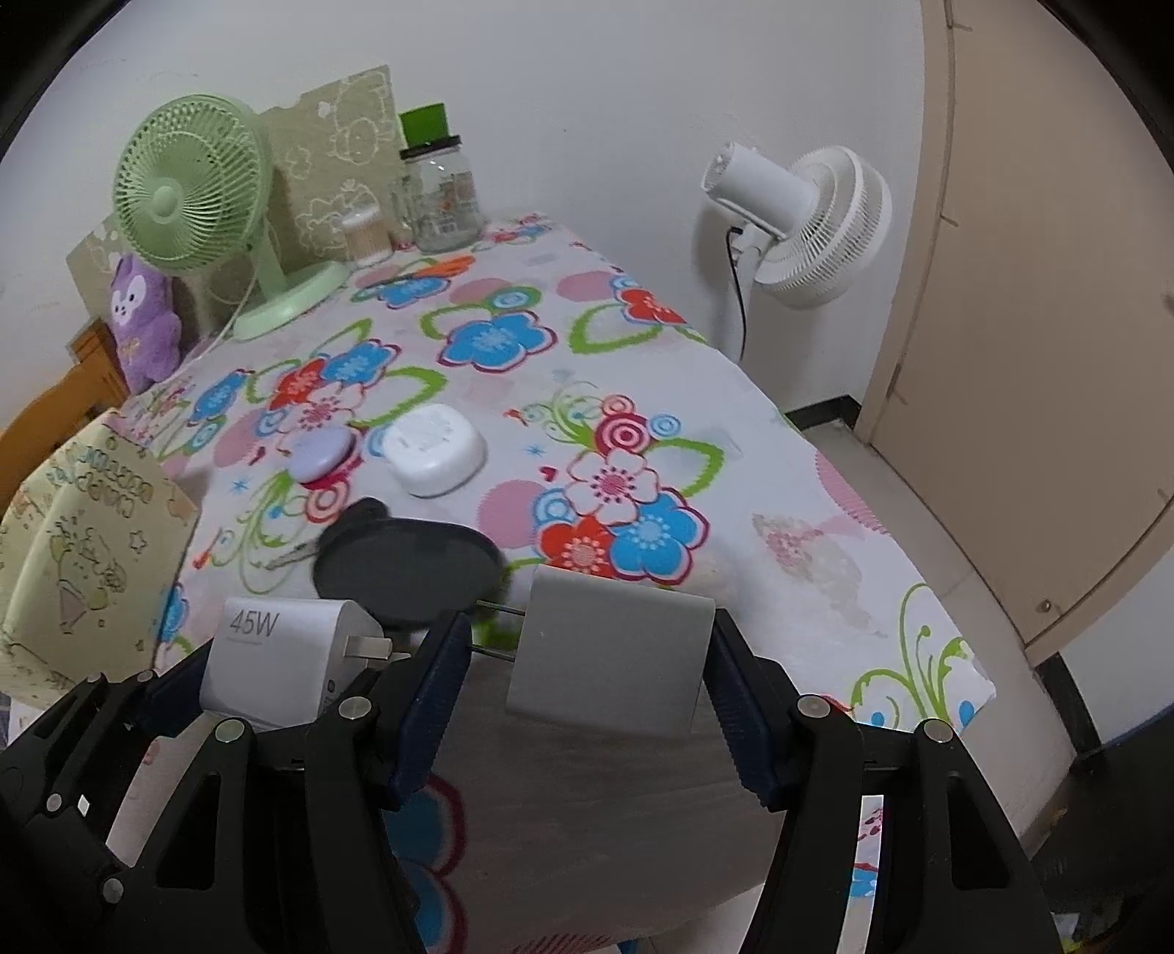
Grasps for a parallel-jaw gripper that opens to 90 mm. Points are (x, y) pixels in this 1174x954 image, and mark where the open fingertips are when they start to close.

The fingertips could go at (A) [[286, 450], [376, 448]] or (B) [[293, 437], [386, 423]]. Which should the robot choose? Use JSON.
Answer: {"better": "A", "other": "slips"}

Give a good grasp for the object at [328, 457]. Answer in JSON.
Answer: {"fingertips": [[315, 426], [329, 498]]}

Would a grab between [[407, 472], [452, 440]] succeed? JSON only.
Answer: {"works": false, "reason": "too_narrow"}

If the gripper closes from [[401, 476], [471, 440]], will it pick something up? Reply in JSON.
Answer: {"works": false, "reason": "too_narrow"}

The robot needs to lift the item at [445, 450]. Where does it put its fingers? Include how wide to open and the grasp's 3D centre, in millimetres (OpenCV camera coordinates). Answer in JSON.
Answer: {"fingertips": [[374, 488], [498, 428]], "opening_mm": 69, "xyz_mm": [-72, -22, 214]}

